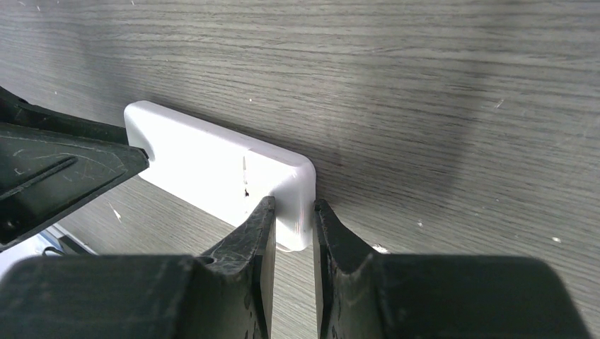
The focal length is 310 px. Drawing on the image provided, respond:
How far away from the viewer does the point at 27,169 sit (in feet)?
0.530

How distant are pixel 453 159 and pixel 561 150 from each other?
31 millimetres

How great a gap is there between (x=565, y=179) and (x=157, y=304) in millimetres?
120

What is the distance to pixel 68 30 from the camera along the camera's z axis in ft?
0.746

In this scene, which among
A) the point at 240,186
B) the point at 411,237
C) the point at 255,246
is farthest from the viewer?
the point at 240,186

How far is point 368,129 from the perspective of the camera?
0.128 meters

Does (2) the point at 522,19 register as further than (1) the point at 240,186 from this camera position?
No

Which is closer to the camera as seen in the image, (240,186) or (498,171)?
(498,171)

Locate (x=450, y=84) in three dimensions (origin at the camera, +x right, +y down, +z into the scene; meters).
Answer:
(0.051, -0.030, 0.105)

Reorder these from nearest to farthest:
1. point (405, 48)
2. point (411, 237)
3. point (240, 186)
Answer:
point (405, 48)
point (411, 237)
point (240, 186)

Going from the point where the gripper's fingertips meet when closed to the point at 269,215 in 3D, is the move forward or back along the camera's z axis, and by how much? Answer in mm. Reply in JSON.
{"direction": "back", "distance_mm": 27}

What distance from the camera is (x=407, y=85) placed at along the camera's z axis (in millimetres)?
113

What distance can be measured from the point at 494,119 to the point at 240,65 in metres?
0.113

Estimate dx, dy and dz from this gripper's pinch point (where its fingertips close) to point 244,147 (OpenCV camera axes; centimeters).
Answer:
(-2.5, -2.8, 0.3)

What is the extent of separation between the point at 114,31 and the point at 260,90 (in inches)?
4.87

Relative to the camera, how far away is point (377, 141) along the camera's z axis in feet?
0.419

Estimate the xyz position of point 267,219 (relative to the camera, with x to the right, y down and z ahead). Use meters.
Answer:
(-0.013, 0.018, 0.116)

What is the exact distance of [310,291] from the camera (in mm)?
190

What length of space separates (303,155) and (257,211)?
44 mm

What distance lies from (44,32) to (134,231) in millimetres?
189

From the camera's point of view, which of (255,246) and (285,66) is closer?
(255,246)

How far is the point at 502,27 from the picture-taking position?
9.1 cm

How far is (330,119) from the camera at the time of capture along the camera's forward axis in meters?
0.136

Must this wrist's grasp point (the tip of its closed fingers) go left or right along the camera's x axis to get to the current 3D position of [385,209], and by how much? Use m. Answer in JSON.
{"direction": "right", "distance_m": 0.041}

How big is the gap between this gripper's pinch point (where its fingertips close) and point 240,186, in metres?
0.033

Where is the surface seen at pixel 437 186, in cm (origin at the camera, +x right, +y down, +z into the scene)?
(5.4, 0.6, 12.1)

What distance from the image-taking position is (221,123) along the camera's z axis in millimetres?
175
